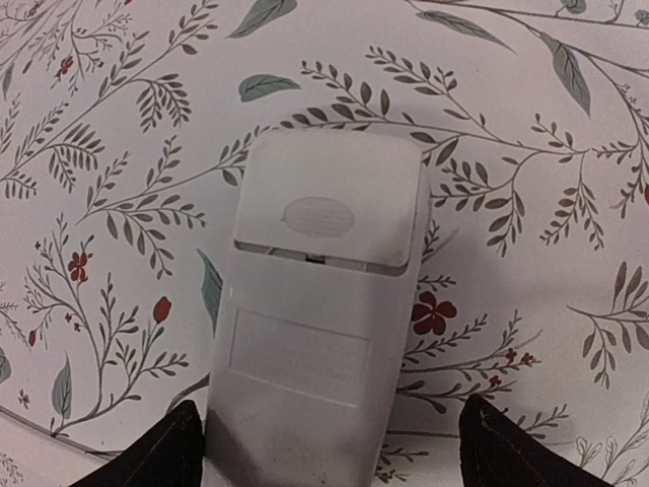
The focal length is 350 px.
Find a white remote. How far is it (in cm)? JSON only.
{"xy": [322, 315], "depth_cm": 8.5}
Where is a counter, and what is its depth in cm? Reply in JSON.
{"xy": [526, 122], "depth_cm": 10.6}
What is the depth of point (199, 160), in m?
0.117
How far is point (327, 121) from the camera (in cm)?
11.3
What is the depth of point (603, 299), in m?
0.096
